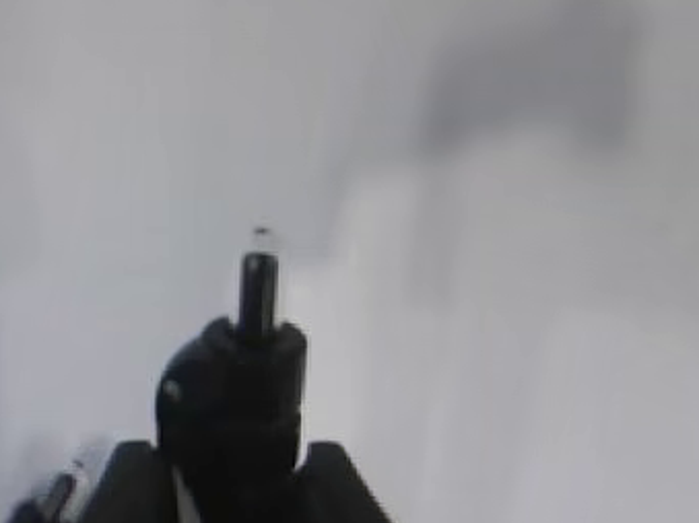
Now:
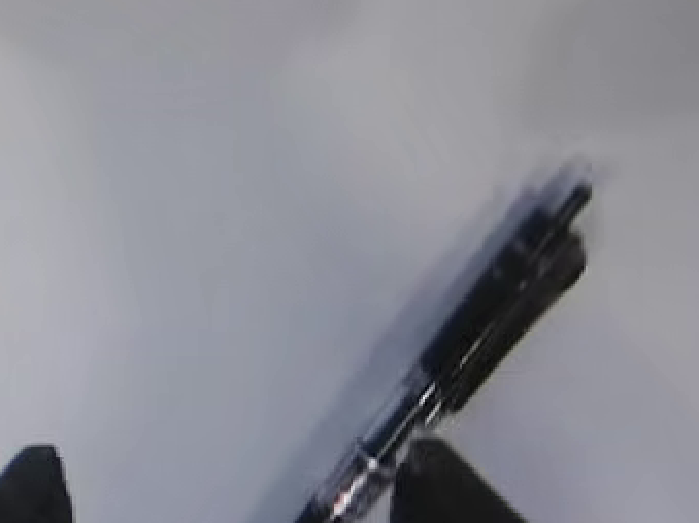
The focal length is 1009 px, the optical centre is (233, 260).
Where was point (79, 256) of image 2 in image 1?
out of view
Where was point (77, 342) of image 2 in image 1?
out of view
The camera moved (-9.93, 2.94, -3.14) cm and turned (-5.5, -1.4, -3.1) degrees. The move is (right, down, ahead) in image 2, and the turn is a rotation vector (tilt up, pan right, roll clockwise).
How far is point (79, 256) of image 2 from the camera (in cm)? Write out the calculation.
Same point in image 1: out of view, so can't triangulate
Depth by eye ≈ 22.4 cm
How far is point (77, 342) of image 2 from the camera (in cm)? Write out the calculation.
Same point in image 1: out of view, so can't triangulate
Depth by eye ≈ 23.0 cm
